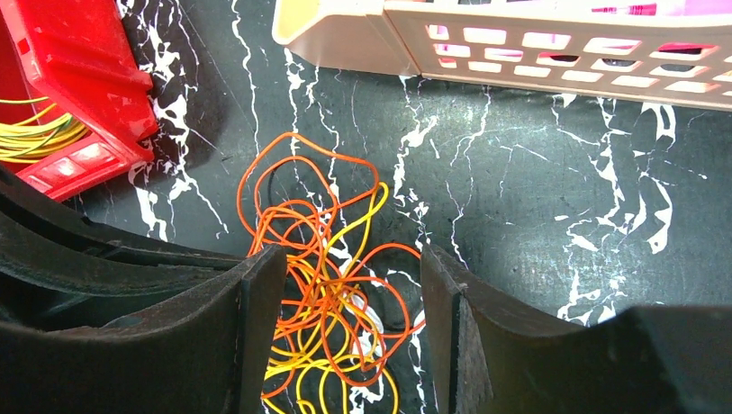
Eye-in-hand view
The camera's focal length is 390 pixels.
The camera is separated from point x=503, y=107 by 0.20 metres.
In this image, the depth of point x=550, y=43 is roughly 0.13 metres.
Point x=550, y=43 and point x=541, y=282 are 0.12 metres apart.
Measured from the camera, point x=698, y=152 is 0.18 metres away.
